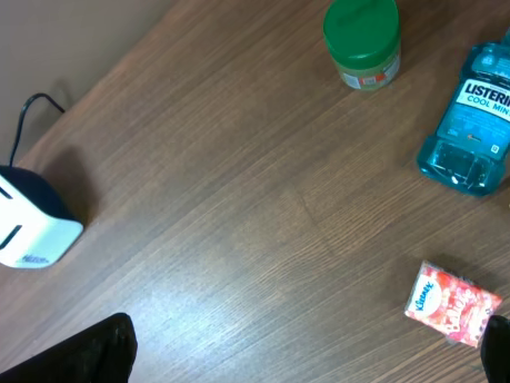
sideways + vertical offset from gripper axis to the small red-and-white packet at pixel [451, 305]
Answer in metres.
It's 0.127 m right and 0.150 m down in the gripper's frame.
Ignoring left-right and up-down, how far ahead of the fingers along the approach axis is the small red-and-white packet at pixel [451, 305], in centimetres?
18.3 cm in the pointing direction.
